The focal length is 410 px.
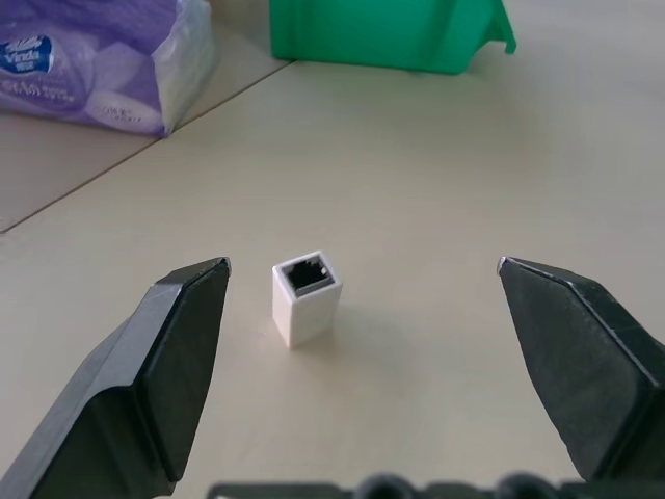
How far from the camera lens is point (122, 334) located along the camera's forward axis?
0.220ft

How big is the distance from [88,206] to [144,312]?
14.6cm

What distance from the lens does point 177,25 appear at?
0.679ft

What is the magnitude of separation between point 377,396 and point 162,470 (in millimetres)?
92

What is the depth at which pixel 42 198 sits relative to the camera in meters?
0.189

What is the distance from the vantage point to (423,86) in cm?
27.7

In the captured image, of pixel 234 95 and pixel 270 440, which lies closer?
pixel 270 440

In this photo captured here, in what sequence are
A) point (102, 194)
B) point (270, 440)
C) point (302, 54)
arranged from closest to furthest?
point (270, 440)
point (102, 194)
point (302, 54)

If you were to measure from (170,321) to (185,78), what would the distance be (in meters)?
0.196

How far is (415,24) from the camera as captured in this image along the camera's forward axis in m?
0.263

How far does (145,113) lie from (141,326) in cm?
17.8

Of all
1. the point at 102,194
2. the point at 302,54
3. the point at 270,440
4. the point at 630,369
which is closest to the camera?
the point at 630,369

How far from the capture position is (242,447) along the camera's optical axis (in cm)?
13.4

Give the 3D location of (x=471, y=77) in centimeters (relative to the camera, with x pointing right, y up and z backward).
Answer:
(9.9, 12.4, -29.0)

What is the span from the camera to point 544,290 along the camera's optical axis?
8.5 centimetres

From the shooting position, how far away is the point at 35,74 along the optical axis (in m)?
0.200

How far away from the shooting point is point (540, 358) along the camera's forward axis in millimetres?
85

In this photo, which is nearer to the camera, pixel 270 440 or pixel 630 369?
pixel 630 369

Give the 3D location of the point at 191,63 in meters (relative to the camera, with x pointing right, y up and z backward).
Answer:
(-0.079, 0.106, -0.229)

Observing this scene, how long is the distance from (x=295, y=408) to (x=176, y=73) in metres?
0.176

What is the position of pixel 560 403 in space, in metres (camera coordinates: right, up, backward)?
(0.043, -0.029, -0.077)

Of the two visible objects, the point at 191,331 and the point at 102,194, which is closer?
the point at 191,331

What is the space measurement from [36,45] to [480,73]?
27.1cm
